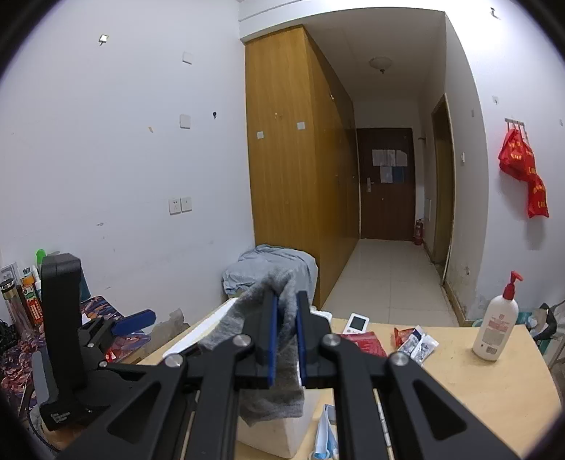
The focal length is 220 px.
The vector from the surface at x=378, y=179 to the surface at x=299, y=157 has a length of 8.5 ft.
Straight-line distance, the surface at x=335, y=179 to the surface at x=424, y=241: 7.3 ft.
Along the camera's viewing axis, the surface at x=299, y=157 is 5.4 ft out.
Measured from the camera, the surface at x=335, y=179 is 7.2 ft away.
